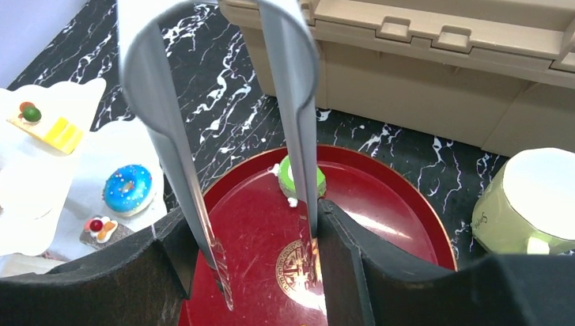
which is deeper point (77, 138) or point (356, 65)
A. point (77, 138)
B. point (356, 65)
B. point (356, 65)

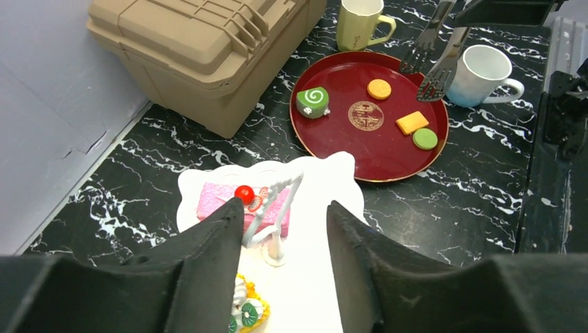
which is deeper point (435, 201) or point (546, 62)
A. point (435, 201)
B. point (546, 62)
B. point (546, 62)

